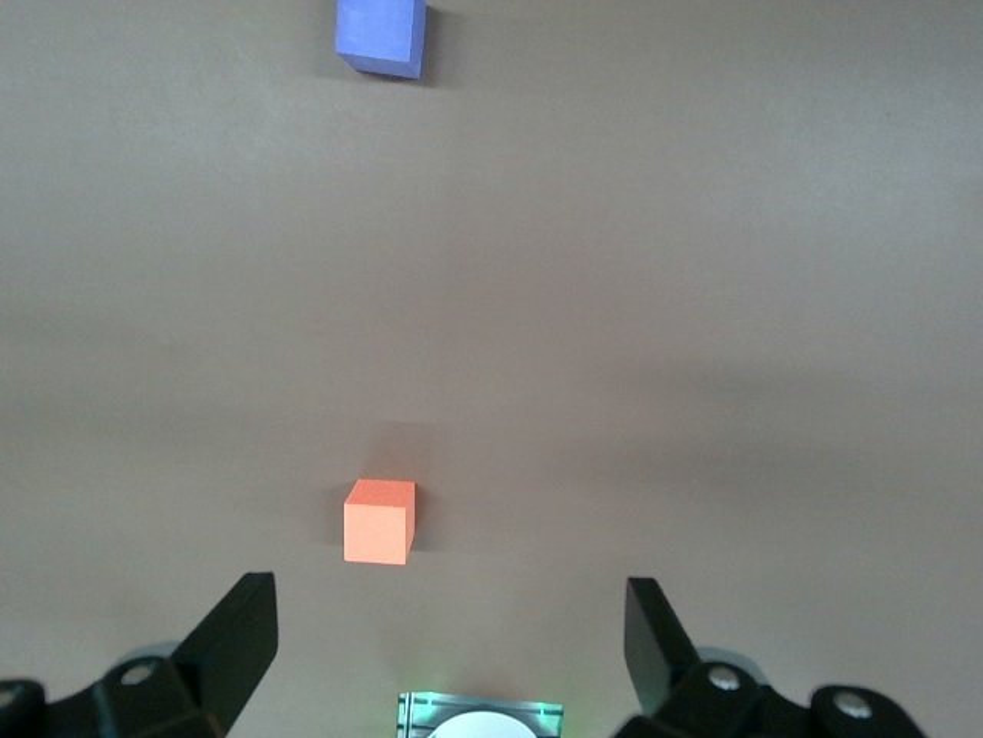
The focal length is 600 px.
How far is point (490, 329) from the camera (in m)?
0.586
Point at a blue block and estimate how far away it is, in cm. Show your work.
Position in the image: (380, 31)
Edge pixels: (335, 39), (423, 39)
Apparent span = 423 - 335 = 88 px
Real span ~ 7.0 cm
Depth = focal length * real span / apparent span = 600 * 7.0 / 88 = 47.7 cm
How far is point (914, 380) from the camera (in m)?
0.595
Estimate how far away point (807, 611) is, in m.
0.665
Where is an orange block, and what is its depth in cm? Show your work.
Position in the image: (380, 506)
Edge pixels: (377, 561), (380, 480)
Apparent span = sqrt((380 - 377)**2 + (561 - 480)**2) = 81 px
Real span ~ 8.1 cm
Depth = focal length * real span / apparent span = 600 * 8.1 / 81 = 60.0 cm
